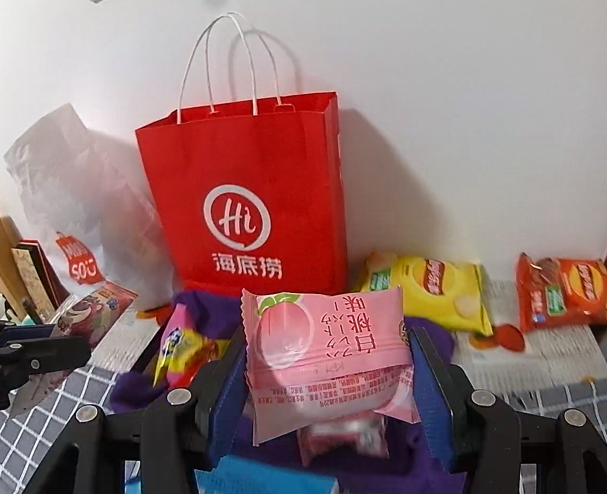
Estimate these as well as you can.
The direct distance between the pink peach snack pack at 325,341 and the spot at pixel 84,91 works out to 56 cm.
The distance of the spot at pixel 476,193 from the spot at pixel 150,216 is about 46 cm.
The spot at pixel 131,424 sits 7 cm from the camera.
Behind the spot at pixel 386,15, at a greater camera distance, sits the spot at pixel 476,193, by 10 cm.
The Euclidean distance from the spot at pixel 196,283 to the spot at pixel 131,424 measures 39 cm.
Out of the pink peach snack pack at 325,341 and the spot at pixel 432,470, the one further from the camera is the spot at pixel 432,470.
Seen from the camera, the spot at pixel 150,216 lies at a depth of 45 cm.
